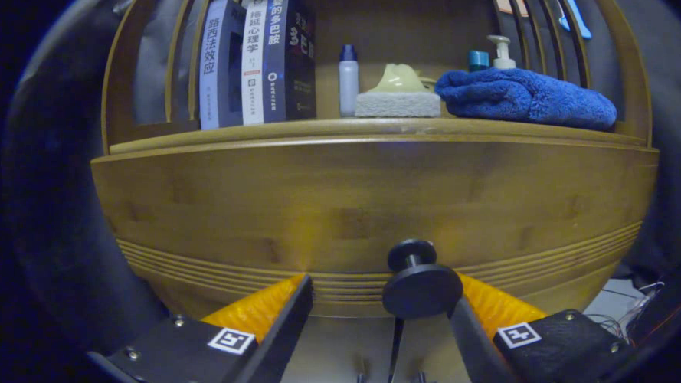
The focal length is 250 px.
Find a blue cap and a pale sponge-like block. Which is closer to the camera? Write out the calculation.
Blue cap: pixel (476, 55), depth ≈ 36.1 cm
Pale sponge-like block: pixel (378, 105), depth ≈ 18.5 cm
Comparison: 18.5 < 36.1
Answer: pale sponge-like block
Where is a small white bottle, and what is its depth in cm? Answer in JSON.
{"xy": [347, 59], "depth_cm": 34.6}
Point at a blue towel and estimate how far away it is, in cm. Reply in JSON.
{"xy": [517, 95], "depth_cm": 16.4}
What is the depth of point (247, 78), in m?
0.291
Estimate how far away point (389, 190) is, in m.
0.130
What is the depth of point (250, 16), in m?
0.256
